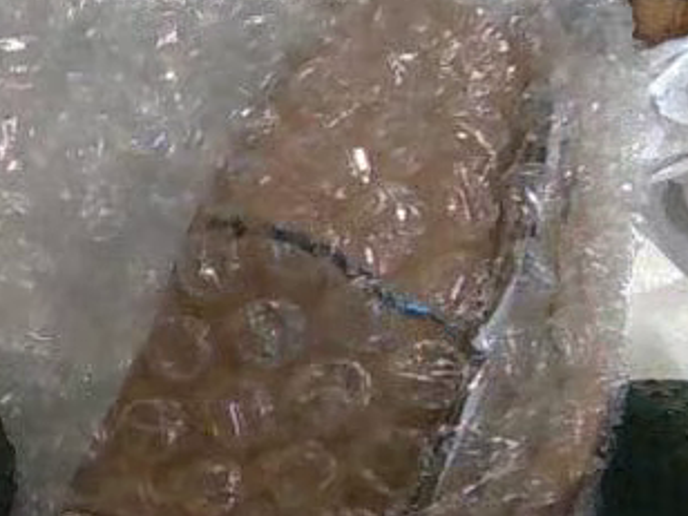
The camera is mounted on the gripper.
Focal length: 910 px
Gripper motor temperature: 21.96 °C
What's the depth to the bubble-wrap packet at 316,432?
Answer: 8.1cm
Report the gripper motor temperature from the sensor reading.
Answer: The gripper motor temperature is 21.96 °C.
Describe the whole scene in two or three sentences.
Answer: Clear bubble wrap fills most of the view, with a brown item showing through it and a dark line with a bit of blue crossing the item. Light glints off the plastic in many places. Along the right side there are whitish material, a bit of orange-brown at the top and a dark area at the bottom.
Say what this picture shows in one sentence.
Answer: A close-up of a brown item wrapped in clear, shiny bubble wrap, with a dark line running across it.
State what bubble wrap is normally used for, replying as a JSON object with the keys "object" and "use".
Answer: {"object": "bubble wrap", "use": "cushioning and protecting items during shipping or storage"}
